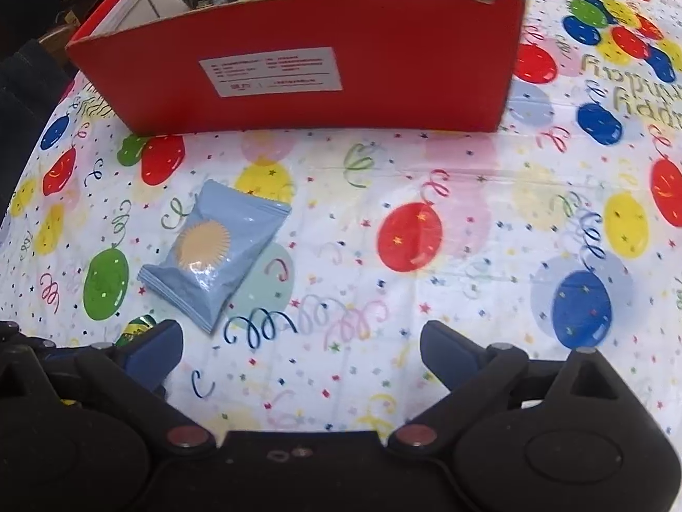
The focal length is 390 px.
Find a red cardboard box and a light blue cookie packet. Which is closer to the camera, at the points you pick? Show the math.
Red cardboard box: pixel (379, 59), depth ≈ 19.0 cm
Light blue cookie packet: pixel (229, 225), depth ≈ 22.9 cm
Depths: 19.0 < 22.9
Closer: red cardboard box
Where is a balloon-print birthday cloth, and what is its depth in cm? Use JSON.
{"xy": [576, 225], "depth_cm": 18.7}
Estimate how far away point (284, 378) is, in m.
0.194
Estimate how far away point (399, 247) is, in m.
0.210
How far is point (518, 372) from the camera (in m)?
0.074
